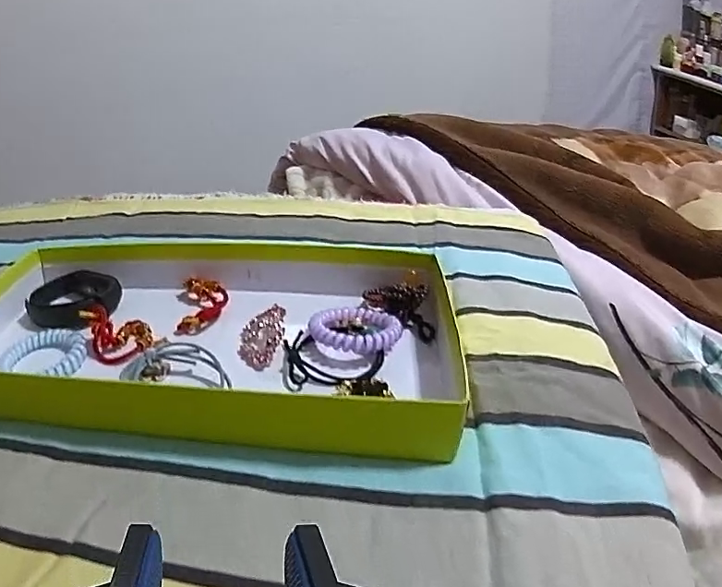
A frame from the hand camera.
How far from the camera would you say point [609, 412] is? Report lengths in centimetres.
about 28.1 cm
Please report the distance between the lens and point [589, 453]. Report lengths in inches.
about 9.9 in
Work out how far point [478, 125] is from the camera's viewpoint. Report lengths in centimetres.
about 81.1 cm
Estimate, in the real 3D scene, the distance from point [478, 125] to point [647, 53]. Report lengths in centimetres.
about 180.1 cm
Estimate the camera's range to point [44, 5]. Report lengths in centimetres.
about 106.9 cm
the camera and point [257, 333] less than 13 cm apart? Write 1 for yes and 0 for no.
0
